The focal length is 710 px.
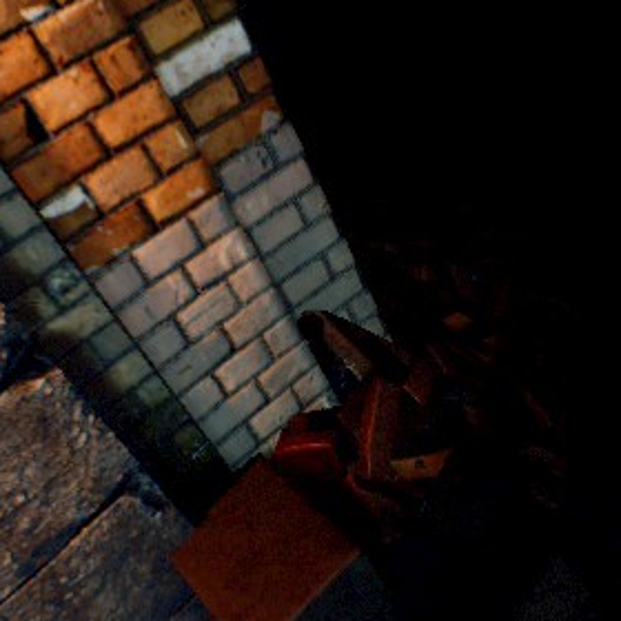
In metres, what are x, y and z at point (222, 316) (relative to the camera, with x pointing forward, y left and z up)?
(1.77, 0.21, -0.02)

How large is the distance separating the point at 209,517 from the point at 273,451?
257mm

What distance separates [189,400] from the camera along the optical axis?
1789 millimetres

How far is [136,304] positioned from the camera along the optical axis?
1650mm

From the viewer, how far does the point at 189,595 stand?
1.85 metres

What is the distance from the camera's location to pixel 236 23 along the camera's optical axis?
1734 millimetres

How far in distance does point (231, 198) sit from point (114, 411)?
24.4 inches

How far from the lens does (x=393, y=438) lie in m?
2.11

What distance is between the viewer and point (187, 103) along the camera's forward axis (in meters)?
1.74

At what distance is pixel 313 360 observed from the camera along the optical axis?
1.95 metres

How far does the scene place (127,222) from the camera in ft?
5.21

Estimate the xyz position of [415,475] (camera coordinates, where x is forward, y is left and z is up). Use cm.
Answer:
(211, -32, -50)

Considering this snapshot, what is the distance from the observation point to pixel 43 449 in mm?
1535

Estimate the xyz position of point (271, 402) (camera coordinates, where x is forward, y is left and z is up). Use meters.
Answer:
(1.92, 0.10, -0.25)
